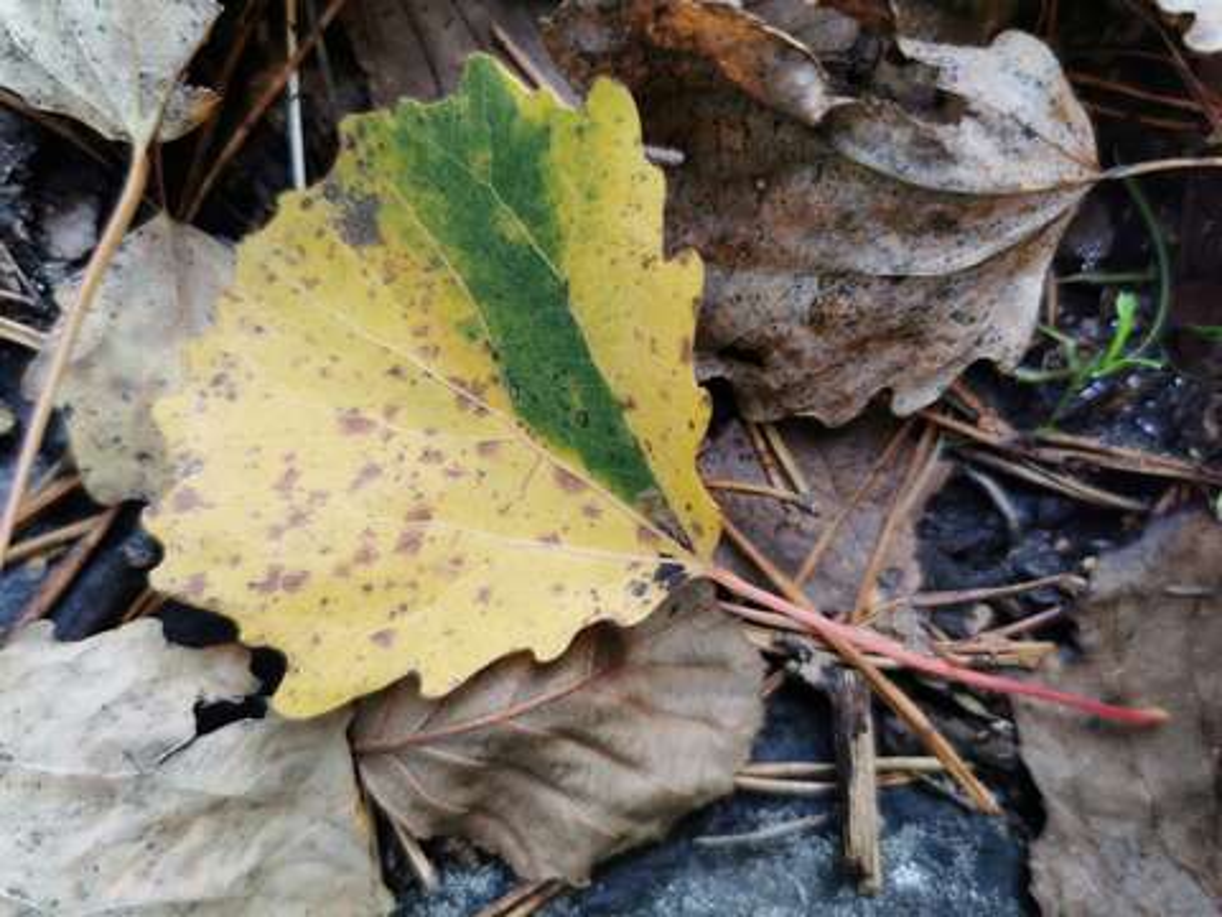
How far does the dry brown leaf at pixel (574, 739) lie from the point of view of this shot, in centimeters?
13.7 centimeters or so.

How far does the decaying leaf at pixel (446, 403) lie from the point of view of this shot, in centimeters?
13.6 centimeters or so.

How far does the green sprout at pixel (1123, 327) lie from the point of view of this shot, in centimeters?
14.6 centimeters or so.

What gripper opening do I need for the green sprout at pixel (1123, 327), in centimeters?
Best guess: 1.2 centimeters.

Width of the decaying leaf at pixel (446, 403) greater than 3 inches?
no

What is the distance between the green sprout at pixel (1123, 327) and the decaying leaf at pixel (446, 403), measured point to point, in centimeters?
The distance is about 6.2 centimeters.

